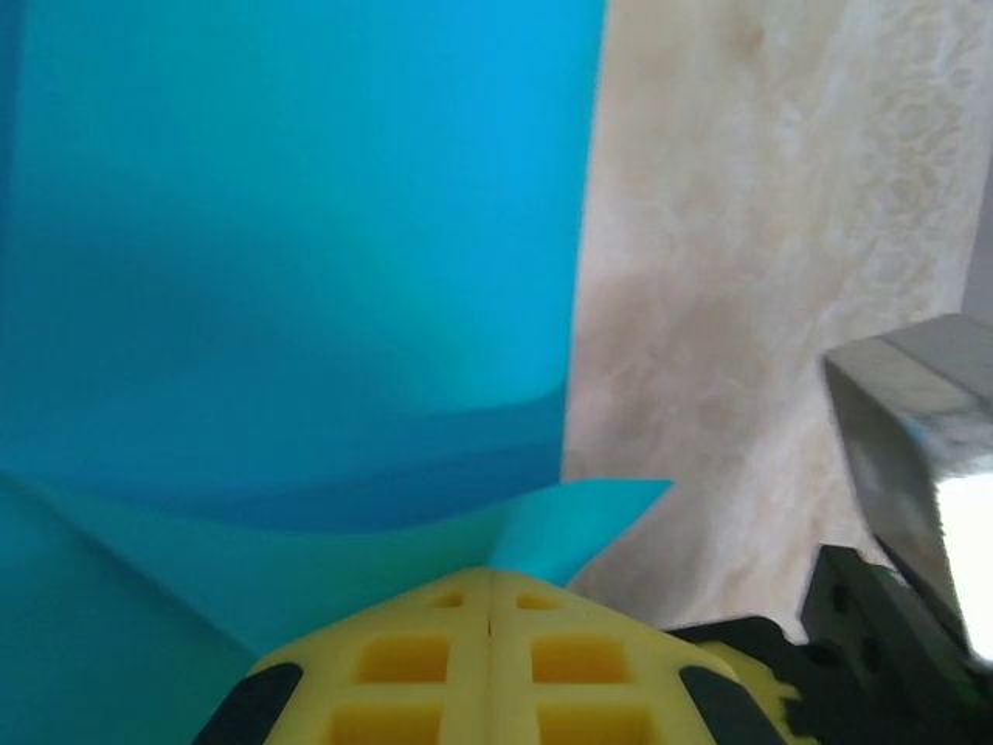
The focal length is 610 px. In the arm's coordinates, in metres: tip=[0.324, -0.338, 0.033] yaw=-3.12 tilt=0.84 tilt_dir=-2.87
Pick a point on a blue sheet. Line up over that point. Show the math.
Blue sheet: pixel (295, 233)
Going straight down, the gripper lands at: (422, 560)
Gap right in the image ~ -0.019 m
Gap up in the image ~ 0.054 m
Image right, in the arm's axes = (cos(yaw), sin(yaw)) = (cos(-3.12), sin(-3.12)) = (-1.000, -0.022)
Image up, in the arm's axes = (-sin(yaw), cos(yaw)) = (0.022, -1.000)
Move = gap right * image right + gap up * image up = -0.019 * (-1.000, -0.022) + 0.054 * (0.022, -1.000) = (0.020, -0.054) m
New position = tip + move = (0.324, -0.338) + (0.020, -0.054) = (0.344, -0.392) m
Length of the move = sqrt(0.020**2 + (-0.054)**2) = 0.058 m
Lined up to begin with (within 0.02 m)? 0.058 >= 0.02, so no
